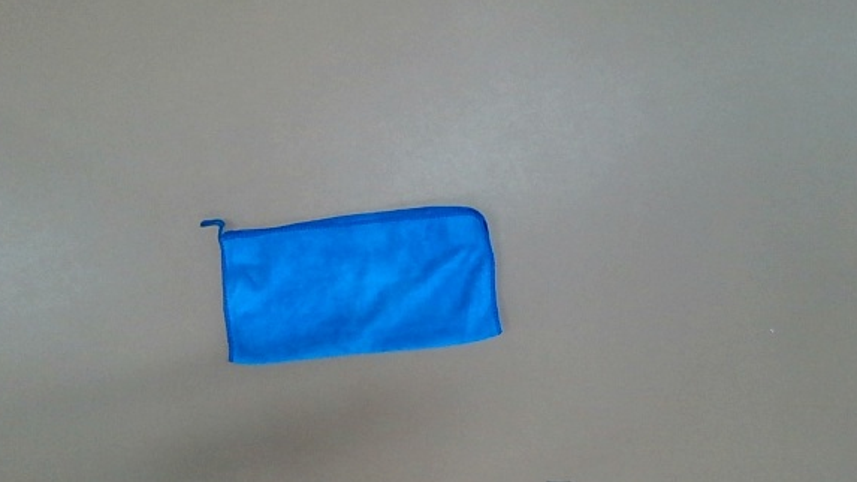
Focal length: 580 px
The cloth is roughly 149 mm across.
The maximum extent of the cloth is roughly 294 mm.
